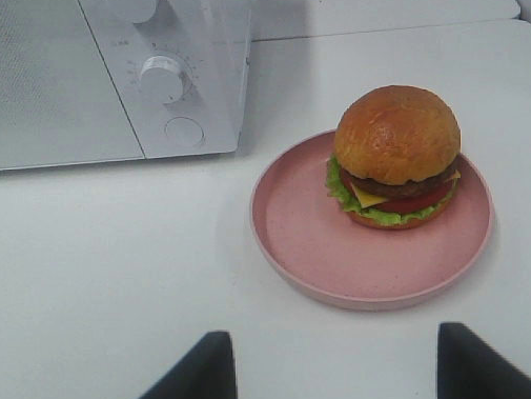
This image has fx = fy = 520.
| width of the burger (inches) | 4.0 |
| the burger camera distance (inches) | 16.4 |
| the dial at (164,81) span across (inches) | 1.5 |
